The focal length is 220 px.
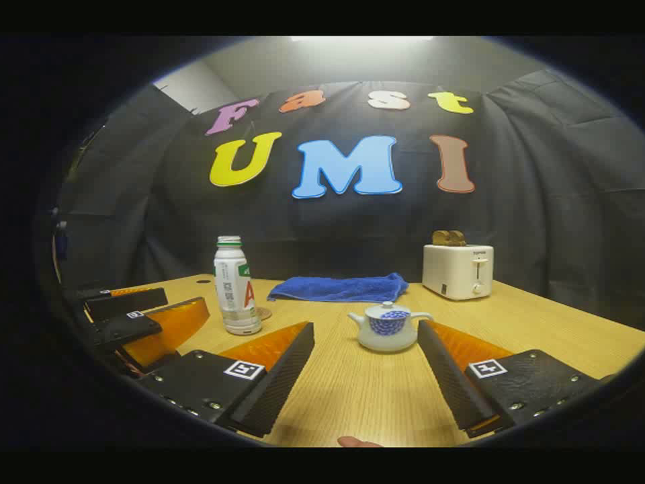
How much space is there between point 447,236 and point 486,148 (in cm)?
49.5

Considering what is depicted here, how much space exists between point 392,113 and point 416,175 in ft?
1.08

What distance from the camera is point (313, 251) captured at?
2.413 ft

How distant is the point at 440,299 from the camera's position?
1.507 feet

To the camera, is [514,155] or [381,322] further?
[514,155]

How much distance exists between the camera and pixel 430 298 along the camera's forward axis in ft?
1.58

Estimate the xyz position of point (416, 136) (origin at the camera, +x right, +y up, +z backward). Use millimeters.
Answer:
(326, 447, -639)

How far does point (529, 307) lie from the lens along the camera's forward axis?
273mm

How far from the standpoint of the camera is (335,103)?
2.438 ft

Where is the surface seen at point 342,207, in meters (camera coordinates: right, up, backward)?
(0.066, 0.131, -0.698)

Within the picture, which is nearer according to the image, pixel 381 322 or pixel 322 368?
pixel 322 368

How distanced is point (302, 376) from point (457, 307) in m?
0.37

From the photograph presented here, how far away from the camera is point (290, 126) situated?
77.8 centimetres

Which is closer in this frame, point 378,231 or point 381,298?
point 381,298

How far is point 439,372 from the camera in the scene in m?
0.08

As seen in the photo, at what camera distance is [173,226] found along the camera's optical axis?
858mm

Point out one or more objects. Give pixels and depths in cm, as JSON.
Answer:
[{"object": "blue towel", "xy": [338, 288], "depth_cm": 53.4}]

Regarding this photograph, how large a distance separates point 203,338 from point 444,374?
34.6cm
